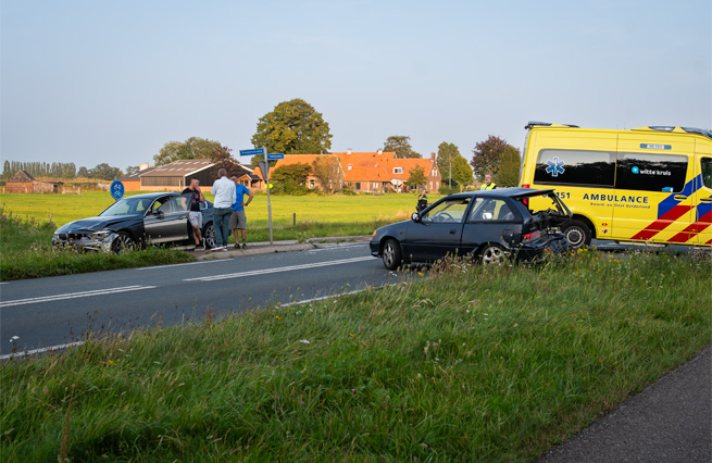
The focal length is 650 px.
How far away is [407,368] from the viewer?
4852 mm

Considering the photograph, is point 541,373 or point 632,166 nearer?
point 541,373

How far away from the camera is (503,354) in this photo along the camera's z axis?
5.34 meters

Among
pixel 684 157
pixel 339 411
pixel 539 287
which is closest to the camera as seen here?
pixel 339 411

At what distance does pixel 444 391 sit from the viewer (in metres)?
4.45

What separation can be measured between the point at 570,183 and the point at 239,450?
1368cm

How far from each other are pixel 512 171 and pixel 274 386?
206ft

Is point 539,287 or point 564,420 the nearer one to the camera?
point 564,420

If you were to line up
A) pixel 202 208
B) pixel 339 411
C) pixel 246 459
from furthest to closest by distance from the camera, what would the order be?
pixel 202 208 > pixel 339 411 > pixel 246 459

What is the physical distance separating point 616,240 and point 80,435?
14424 mm

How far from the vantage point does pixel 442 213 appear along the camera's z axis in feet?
40.4

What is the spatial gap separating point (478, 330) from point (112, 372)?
312 cm

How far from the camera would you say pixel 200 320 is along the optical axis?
6379mm

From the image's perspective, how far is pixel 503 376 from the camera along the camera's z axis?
478 cm

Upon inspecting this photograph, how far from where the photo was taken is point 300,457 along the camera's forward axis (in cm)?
350

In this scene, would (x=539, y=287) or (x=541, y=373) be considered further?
(x=539, y=287)

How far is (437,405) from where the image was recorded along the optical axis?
4164 mm

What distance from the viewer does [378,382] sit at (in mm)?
4539

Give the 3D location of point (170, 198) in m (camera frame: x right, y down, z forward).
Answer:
(-4.92, -0.88, 17.14)

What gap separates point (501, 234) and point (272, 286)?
4.02m

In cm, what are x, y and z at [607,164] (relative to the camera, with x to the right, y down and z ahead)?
(597, -159, 1538)

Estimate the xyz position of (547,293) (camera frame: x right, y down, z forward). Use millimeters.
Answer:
(2308, 754, 7805)

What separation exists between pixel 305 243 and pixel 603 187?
27.3ft
